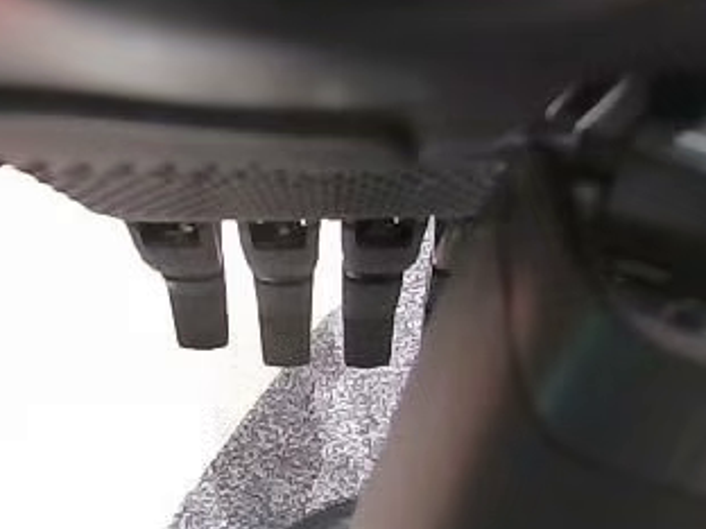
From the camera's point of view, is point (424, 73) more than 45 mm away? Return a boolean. true
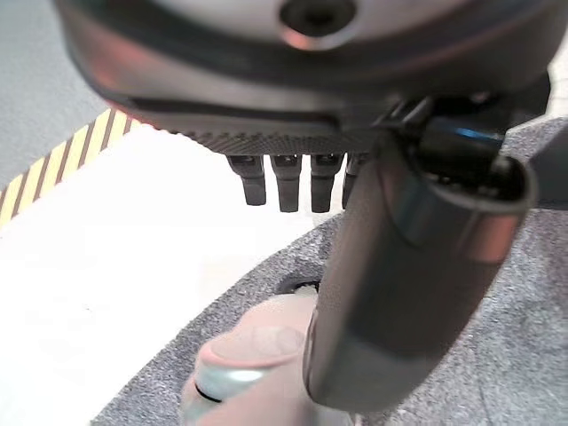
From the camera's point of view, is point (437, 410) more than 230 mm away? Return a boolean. true
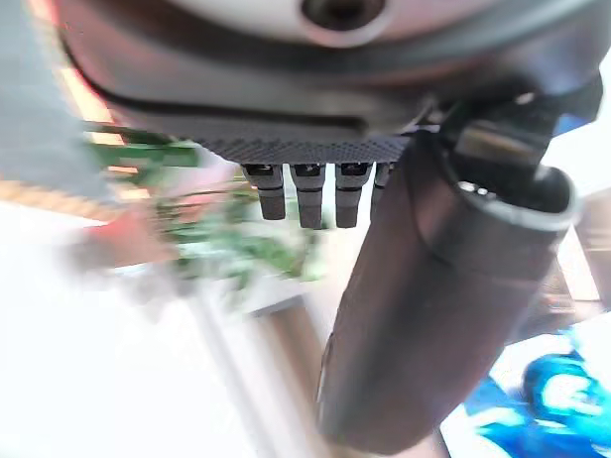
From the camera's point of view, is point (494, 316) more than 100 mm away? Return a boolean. false
